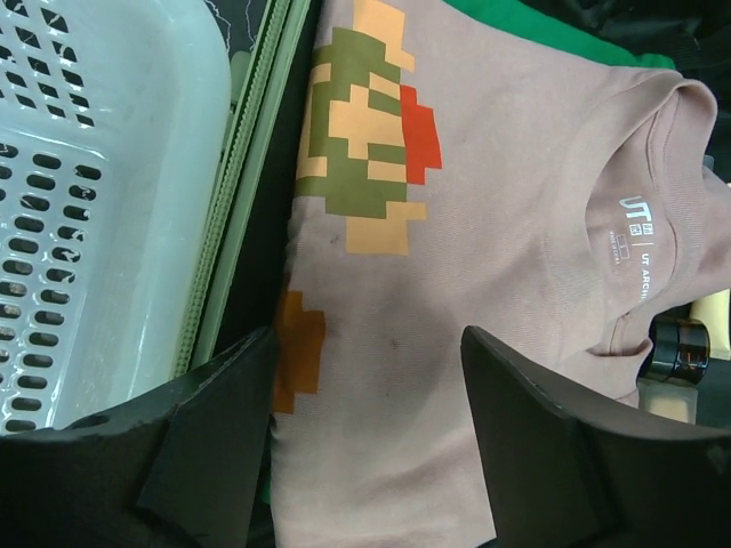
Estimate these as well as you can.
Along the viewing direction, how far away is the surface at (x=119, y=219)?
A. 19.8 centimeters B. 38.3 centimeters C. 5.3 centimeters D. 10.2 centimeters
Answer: A
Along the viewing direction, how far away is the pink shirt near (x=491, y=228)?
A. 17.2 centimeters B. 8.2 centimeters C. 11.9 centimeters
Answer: A
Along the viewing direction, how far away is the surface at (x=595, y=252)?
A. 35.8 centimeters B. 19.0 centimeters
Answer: B
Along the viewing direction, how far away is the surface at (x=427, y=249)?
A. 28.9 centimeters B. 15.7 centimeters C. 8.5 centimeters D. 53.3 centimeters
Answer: B
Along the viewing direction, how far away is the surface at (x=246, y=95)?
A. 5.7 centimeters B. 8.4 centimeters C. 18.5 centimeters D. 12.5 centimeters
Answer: D
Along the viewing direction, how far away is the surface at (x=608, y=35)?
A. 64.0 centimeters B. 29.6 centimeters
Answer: B
